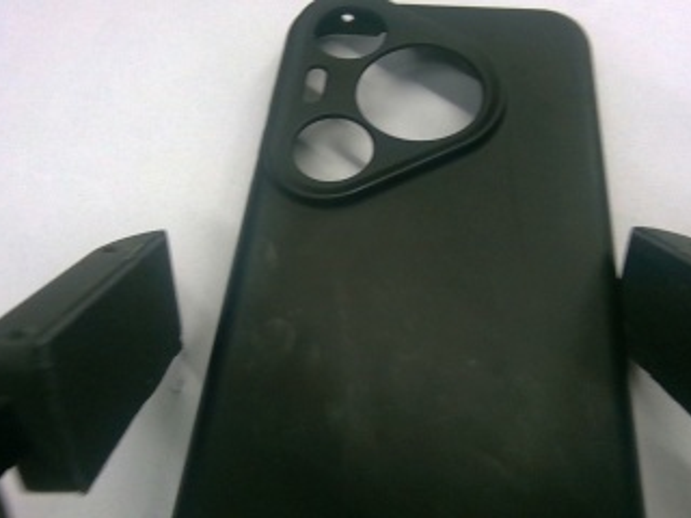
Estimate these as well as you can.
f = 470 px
Question: Camera distance of the point at (424, 154)? Spell it out.
Answer: four inches

Question: Guess how far the point at (324, 465) is from the lens. Spell it out.
Answer: three inches

Question: What depth does the camera see the point at (201, 275) at? Spell it out.
Answer: four inches

Question: What's the distance to the point at (607, 376) from the camera position? Spell it out.
Answer: three inches

Question: Depth reading at the point at (370, 430)? Spell it out.
Answer: three inches

Question: The point at (93, 400) and the point at (236, 383): which of them is farther from the lens?
Answer: the point at (236, 383)

